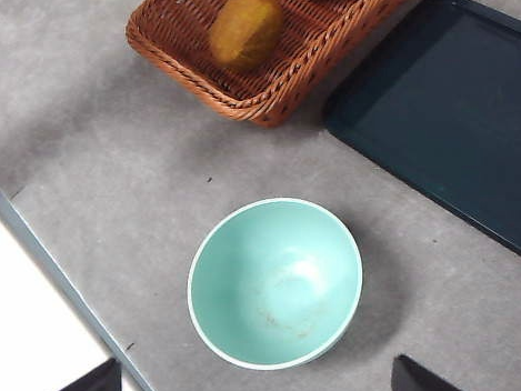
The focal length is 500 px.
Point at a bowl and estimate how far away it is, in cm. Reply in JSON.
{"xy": [276, 271], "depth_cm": 38.5}
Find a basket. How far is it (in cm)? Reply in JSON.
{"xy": [167, 29], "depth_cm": 48.4}
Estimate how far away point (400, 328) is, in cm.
34.9
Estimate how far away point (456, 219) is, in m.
0.365
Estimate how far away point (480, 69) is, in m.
0.401
